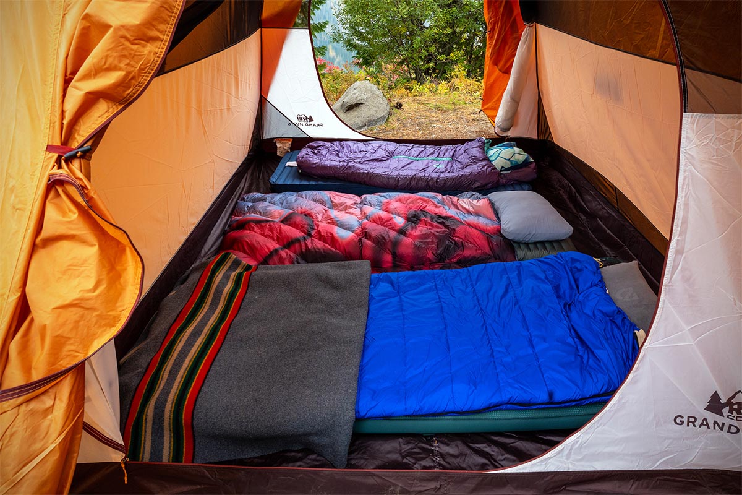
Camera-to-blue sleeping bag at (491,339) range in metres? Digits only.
2.77

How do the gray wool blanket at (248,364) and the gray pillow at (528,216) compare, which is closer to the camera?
gray wool blanket

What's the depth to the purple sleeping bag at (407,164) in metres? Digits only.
4.53

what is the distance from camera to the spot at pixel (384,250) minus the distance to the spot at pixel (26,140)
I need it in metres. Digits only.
1.30

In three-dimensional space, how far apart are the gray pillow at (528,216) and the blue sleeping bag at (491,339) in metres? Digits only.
1.02

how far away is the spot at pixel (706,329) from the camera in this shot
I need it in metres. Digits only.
2.31

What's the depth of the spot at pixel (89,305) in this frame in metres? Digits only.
2.08

